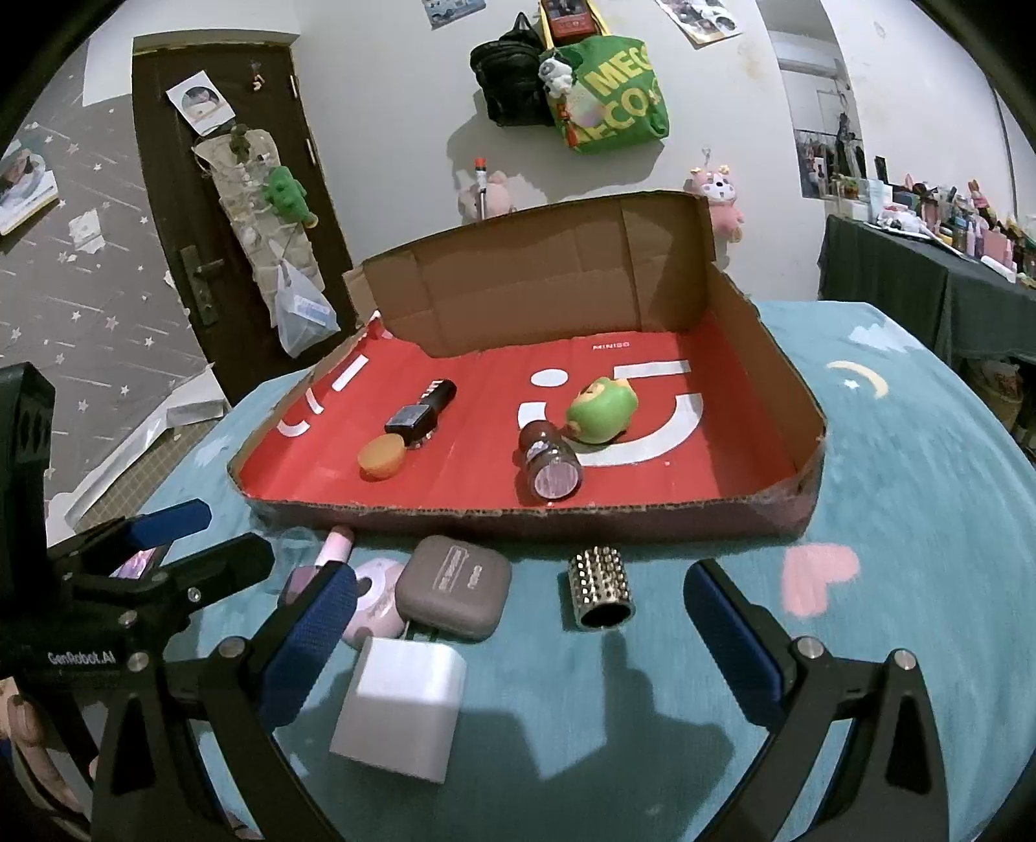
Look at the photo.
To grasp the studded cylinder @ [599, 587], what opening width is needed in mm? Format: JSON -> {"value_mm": 24}
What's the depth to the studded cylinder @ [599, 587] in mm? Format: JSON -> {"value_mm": 150}
